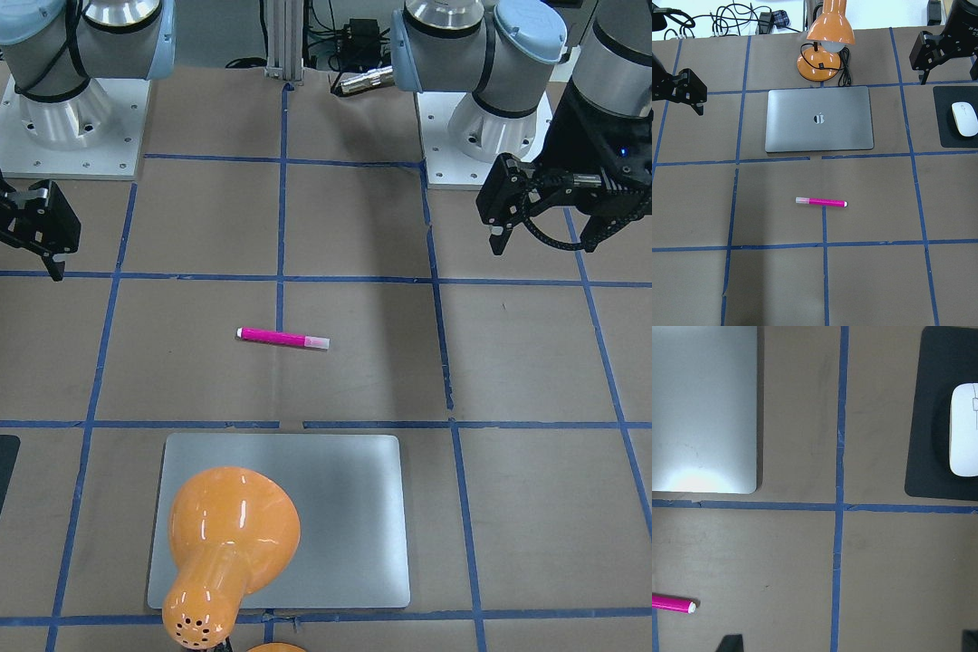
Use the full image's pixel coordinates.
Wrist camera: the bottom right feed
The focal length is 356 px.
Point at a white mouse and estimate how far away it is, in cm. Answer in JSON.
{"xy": [974, 429], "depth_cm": 42.4}
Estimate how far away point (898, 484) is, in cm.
46.1
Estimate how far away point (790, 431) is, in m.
0.448
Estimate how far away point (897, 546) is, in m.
0.475
